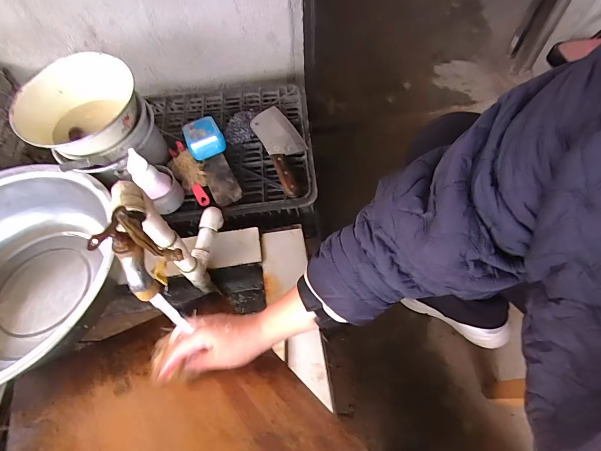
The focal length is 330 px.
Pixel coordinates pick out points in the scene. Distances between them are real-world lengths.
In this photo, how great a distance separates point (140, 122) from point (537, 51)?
3.896ft

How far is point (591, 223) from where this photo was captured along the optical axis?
168 millimetres

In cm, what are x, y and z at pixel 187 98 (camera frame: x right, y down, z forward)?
(-27.1, -30.6, 79.7)

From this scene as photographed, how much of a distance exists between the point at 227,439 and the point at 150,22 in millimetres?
845

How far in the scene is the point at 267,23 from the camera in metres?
0.798

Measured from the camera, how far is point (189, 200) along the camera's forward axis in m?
0.686

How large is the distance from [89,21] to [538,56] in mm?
1269

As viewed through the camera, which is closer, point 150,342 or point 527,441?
point 150,342

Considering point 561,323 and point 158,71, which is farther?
point 158,71

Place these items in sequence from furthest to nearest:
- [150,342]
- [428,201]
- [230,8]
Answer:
[230,8]
[150,342]
[428,201]

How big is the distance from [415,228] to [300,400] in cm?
25.0

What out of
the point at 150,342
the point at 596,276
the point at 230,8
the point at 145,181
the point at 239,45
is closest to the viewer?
the point at 596,276

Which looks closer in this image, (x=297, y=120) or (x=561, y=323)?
(x=561, y=323)

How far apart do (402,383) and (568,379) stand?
0.567 m

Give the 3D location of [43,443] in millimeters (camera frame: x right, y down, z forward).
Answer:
(-288, 244, 371)

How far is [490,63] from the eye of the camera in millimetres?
1263

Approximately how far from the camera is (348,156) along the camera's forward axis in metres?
1.033

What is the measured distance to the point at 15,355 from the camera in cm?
53.6

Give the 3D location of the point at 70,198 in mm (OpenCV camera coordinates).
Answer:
(-427, -51, 615)

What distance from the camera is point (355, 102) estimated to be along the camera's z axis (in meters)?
1.164

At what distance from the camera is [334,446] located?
338 millimetres

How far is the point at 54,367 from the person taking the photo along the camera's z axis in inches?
18.31

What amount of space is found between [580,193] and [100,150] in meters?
0.638
